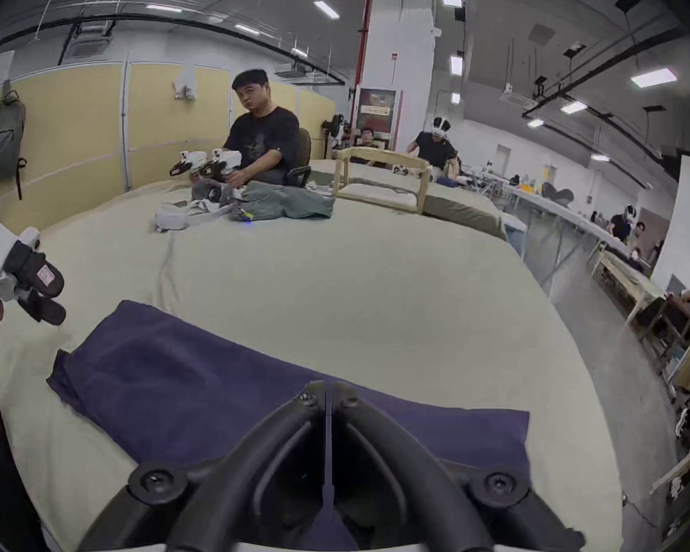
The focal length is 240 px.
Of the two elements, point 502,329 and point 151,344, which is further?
point 502,329

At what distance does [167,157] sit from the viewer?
133.9 centimetres

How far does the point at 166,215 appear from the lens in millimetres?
554

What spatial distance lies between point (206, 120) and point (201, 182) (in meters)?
1.377

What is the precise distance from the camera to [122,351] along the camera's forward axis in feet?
0.710

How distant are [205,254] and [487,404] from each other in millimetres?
583

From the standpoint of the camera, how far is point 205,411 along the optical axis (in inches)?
7.74

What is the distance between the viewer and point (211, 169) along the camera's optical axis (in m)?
0.889

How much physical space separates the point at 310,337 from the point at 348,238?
1.202 feet

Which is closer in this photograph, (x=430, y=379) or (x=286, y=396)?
(x=286, y=396)

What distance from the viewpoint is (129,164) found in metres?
1.084

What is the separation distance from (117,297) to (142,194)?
101.7cm

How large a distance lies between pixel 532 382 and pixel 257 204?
32.48 inches

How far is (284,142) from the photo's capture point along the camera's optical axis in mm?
1218

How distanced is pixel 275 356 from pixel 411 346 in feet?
0.609

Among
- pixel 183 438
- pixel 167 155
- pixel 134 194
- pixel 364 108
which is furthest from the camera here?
pixel 364 108

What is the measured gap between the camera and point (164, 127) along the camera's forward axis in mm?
1215

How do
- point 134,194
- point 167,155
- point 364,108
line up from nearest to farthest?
point 134,194 → point 167,155 → point 364,108

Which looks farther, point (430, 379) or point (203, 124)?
point (203, 124)

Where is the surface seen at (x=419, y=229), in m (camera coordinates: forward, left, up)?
(0.786, -0.252, 0.157)

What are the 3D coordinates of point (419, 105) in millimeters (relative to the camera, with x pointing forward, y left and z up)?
(3171, -1225, 2724)

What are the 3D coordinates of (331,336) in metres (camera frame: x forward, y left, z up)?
(0.327, 0.018, -0.084)

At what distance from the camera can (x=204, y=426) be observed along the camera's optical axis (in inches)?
7.17
